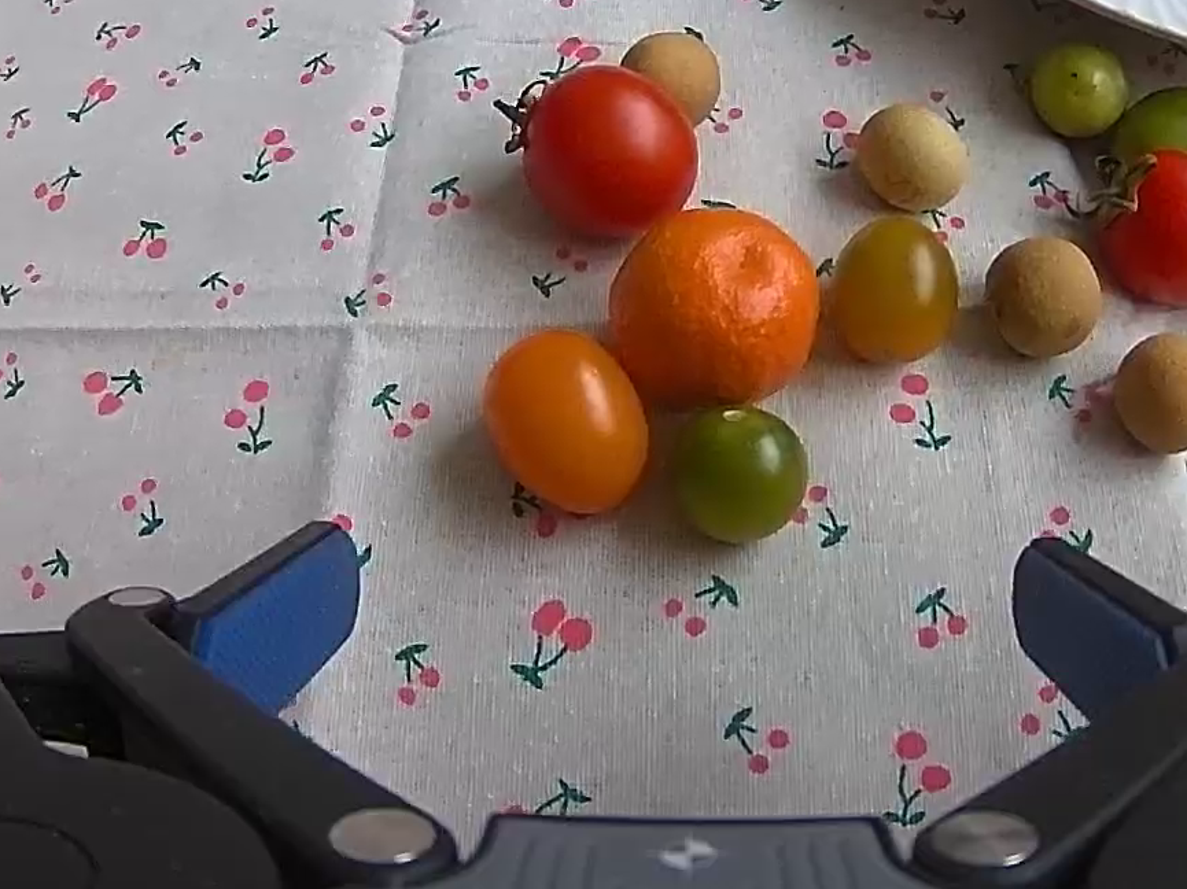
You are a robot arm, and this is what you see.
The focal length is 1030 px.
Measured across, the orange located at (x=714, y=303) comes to 4.1 centimeters.
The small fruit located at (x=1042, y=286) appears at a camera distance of 21.2 centimeters.
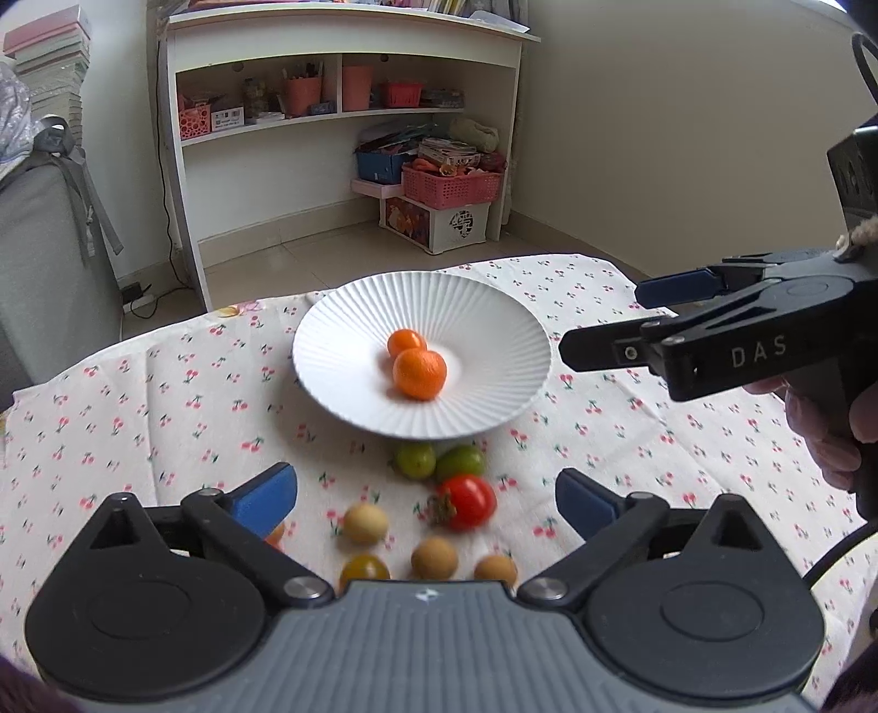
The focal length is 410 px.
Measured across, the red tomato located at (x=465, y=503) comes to 3.8 centimeters.
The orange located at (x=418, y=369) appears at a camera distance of 30.7 centimeters.
